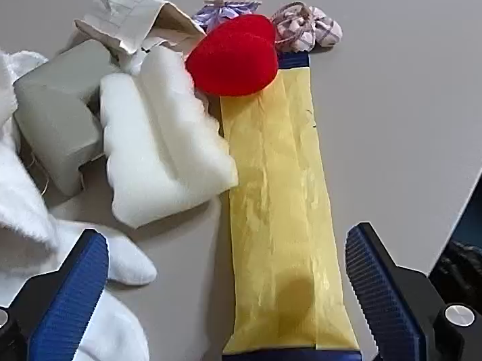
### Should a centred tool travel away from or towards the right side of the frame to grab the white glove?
Away from.

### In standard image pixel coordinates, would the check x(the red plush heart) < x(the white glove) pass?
No.

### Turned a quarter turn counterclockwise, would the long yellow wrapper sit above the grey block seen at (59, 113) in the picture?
Yes.

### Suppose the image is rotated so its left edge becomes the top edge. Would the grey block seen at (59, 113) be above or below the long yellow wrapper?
Above.

